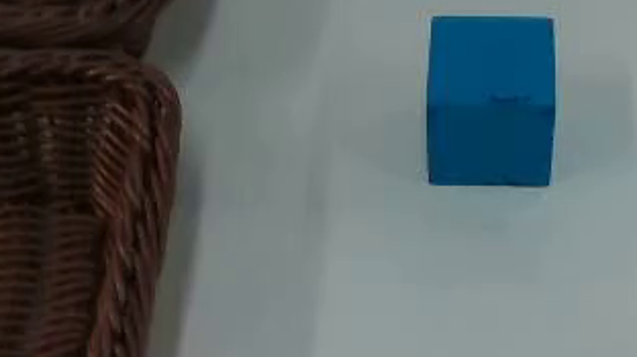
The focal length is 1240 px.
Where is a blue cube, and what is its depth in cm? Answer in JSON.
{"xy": [493, 92], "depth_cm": 46.6}
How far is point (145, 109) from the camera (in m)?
0.438
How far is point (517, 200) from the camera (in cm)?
49.5
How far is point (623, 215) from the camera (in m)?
0.490
